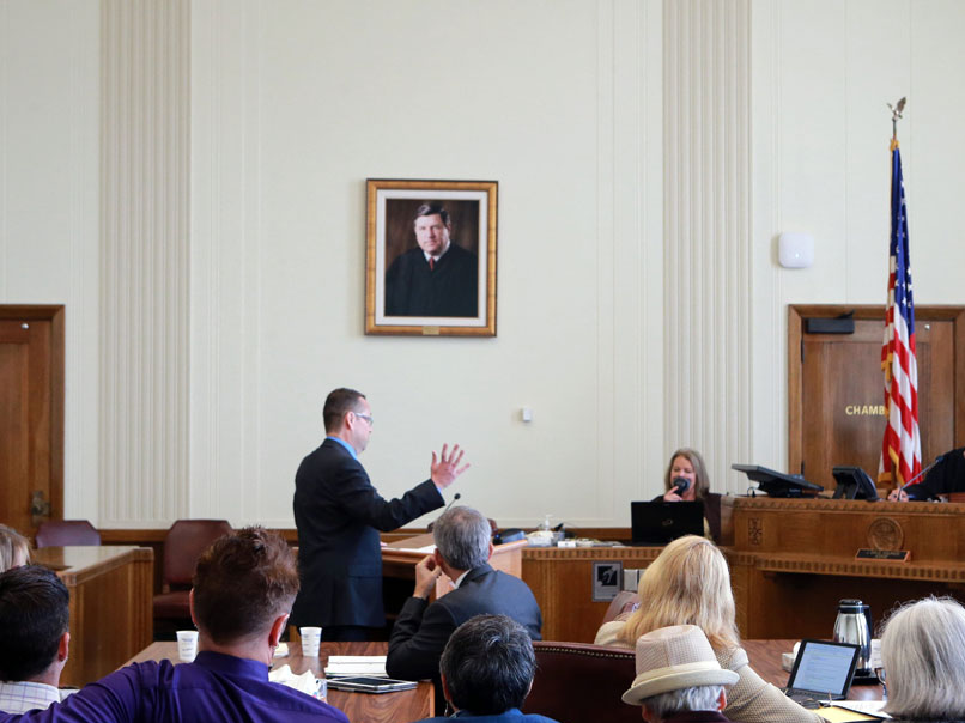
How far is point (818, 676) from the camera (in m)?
3.359
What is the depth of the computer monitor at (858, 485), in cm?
624.2
